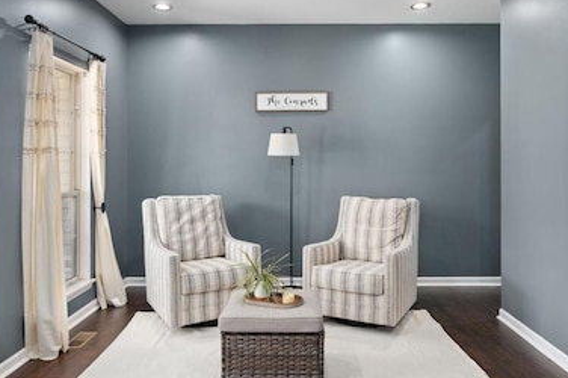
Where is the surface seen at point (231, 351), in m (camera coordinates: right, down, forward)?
(-0.29, 0.91, 2.70)

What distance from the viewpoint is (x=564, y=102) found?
2.92m

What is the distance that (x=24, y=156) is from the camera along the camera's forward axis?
9.93 ft

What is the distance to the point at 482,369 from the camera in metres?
2.98

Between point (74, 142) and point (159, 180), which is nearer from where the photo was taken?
point (74, 142)

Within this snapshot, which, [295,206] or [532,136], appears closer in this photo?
[532,136]

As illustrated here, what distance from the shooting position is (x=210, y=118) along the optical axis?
4.91m

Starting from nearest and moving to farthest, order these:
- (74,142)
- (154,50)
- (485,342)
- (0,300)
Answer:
(0,300), (485,342), (74,142), (154,50)

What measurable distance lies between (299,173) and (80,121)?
2172mm

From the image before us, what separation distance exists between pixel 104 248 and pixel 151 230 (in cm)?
52

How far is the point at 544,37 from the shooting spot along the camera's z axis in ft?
10.2

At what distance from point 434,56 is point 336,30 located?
108cm

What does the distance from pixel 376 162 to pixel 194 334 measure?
251 centimetres

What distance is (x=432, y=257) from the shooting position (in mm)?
4931

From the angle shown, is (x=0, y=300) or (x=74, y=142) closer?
(x=0, y=300)

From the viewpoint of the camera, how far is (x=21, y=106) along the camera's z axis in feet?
9.96

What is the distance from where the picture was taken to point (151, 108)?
492cm

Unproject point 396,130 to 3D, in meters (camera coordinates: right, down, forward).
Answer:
(1.20, -0.63, 4.85)

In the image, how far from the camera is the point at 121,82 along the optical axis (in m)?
4.76

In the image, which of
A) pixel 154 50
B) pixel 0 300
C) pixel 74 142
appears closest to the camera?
pixel 0 300

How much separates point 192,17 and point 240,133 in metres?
1.28

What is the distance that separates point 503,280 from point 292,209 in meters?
2.10

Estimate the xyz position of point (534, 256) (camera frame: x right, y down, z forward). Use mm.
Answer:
(1816, 479, 3368)
